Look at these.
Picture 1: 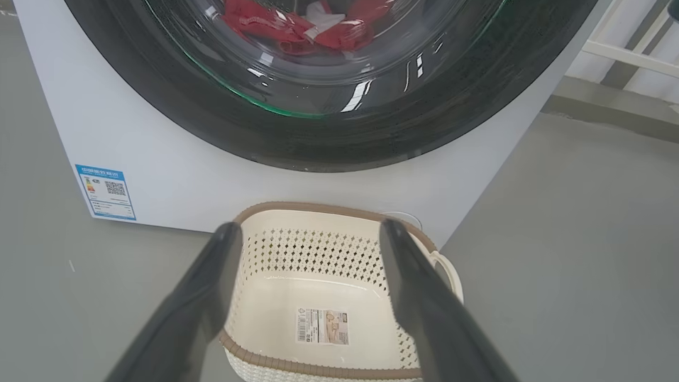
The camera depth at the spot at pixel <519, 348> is 58.5cm.
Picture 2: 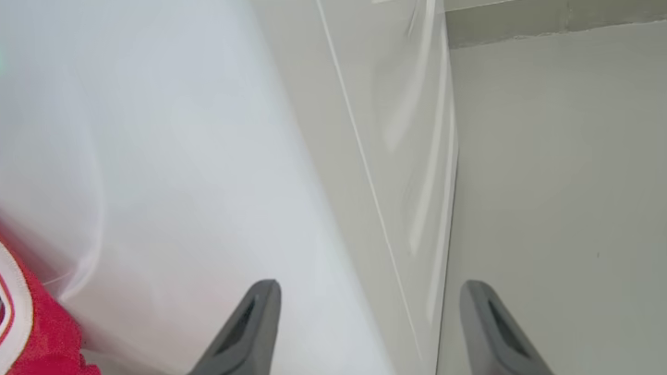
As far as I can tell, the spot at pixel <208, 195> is 19.2cm from the camera.
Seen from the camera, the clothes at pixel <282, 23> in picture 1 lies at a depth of 40.3cm.
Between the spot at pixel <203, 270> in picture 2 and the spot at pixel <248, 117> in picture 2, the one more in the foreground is the spot at pixel <248, 117> in picture 2.
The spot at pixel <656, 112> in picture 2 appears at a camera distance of 59.9cm.
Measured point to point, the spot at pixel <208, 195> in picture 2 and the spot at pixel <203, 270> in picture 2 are 6.1cm apart.
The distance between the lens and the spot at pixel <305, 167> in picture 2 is 16.9cm.
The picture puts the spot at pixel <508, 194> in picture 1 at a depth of 87.8cm.
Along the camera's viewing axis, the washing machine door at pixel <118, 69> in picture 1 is 32.8cm out.
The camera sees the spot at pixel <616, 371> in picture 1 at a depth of 59.7cm.
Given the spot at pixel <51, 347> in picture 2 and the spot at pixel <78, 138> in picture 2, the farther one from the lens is the spot at pixel <51, 347> in picture 2.
